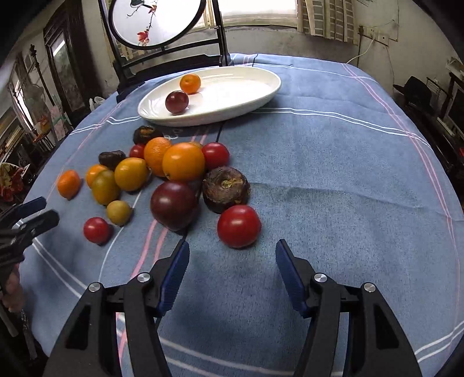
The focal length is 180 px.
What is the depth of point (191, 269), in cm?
12.7
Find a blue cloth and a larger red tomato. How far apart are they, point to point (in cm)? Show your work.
Blue cloth: at (347, 181), depth ≈ 15.0 cm
Larger red tomato: at (239, 224), depth ≈ 11.9 cm
Gap across the image ≈ 11.4 cm
Depth gap = 15.0 − 11.9 = 3.1 cm
Total distance = √(gap across the image² + depth gap²) = √(11.4² + 3.1²) = 11.8 cm
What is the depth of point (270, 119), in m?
0.227
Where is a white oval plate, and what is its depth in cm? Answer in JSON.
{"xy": [231, 92], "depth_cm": 28.9}
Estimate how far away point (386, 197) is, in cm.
13.0
